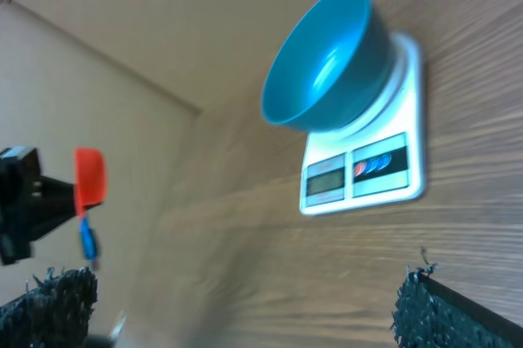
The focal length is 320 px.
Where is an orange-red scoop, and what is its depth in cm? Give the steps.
Location: (90, 188)
Opposite edges: (90, 148), (90, 204)
Span in the image = 204 - 148 = 56 px
True span ~ 6.0 cm
Depth = focal length * true span / span in the image = 320 * 6.0 / 56 = 34.3 cm
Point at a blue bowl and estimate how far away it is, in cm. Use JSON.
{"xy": [316, 67], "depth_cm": 41.0}
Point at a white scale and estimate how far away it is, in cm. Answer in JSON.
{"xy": [363, 163], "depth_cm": 32.6}
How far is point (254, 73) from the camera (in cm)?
78.6
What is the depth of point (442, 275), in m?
0.24
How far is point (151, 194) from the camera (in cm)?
101.3
